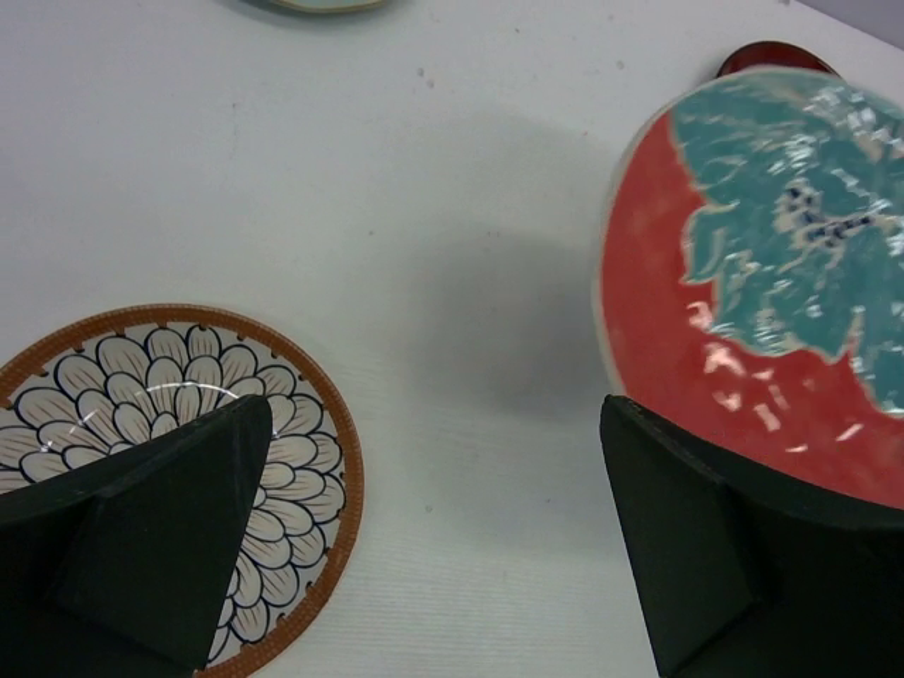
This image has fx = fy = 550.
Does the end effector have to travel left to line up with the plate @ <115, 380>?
Yes
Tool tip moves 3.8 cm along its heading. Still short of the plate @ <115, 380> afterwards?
Yes
